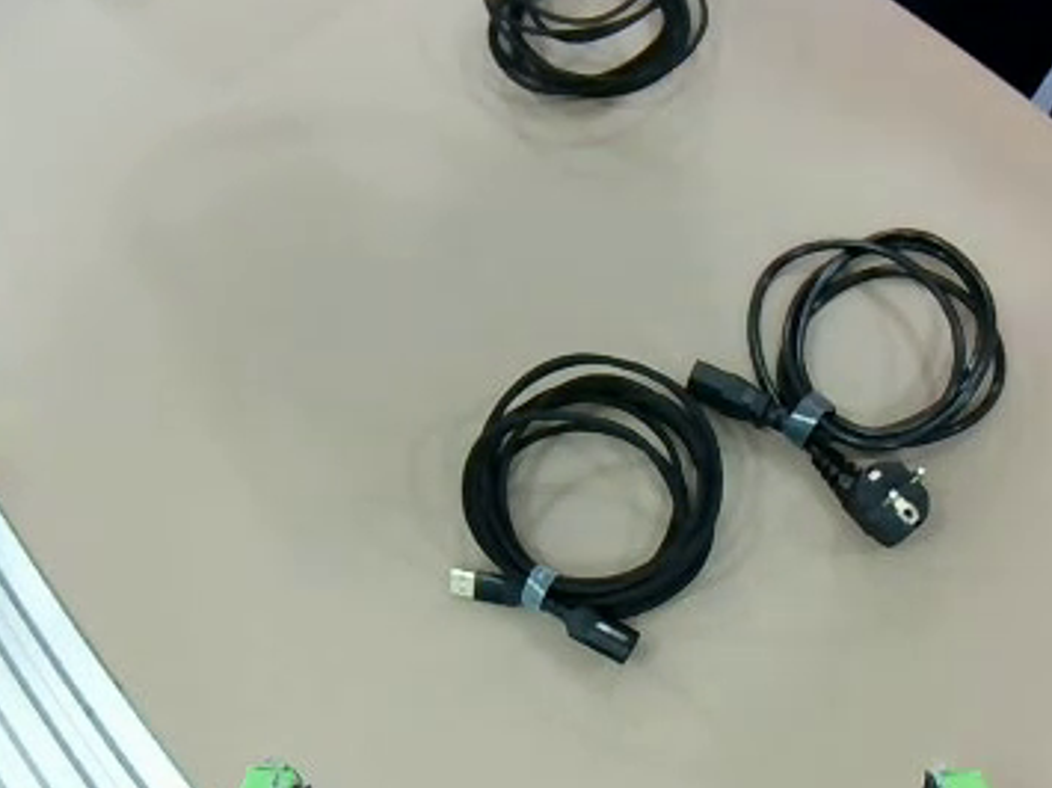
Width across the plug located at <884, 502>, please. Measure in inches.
~1.5 inches
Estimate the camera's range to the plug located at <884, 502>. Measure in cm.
~47.9 centimeters
